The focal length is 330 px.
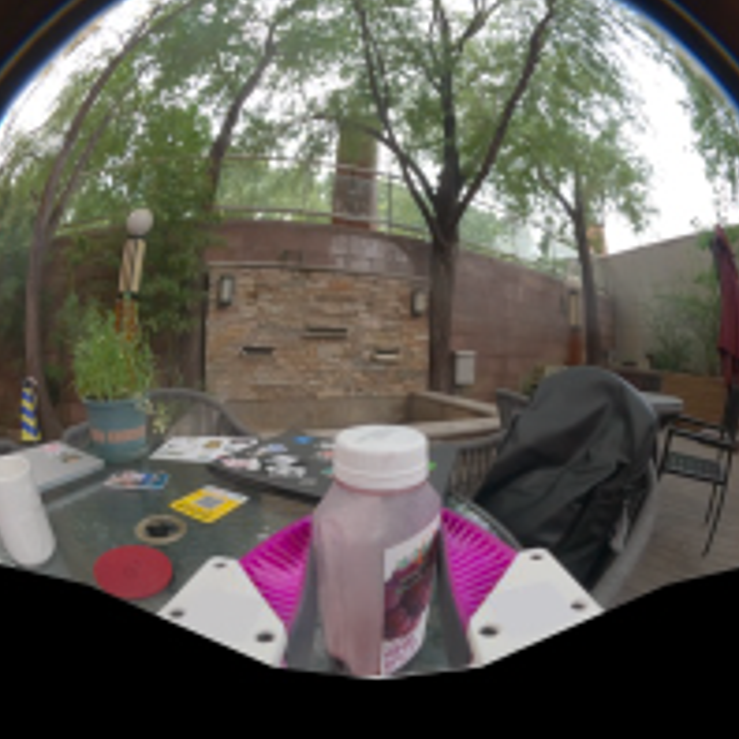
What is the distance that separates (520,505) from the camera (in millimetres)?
447

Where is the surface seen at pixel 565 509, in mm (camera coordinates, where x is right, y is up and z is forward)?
(272, -192, 362)

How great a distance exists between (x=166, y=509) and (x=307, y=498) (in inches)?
7.77

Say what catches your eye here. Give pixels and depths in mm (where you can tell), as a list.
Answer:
- brick wall [315,322]
- potted plant [110,363]
- pinkish translucent bottle [378,557]
- outdoor table [184,528]: 297 mm
- white cup [13,513]
- red lid [132,569]: 193 mm

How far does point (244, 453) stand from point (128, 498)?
0.760 ft

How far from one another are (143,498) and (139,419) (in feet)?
0.644

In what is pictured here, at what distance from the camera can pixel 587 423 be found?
0.422 meters

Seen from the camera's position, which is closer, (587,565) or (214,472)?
(587,565)

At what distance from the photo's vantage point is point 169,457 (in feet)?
1.728

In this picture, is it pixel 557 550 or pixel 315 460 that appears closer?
pixel 557 550

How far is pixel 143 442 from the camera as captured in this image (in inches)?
19.74

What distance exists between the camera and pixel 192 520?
0.319 meters

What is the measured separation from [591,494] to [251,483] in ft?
1.596

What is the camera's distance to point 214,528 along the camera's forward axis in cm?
31.3

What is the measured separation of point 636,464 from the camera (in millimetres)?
321

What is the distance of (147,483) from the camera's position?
1.293ft

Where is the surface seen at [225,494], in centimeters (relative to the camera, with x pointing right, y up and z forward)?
(-20.6, -17.5, 40.7)
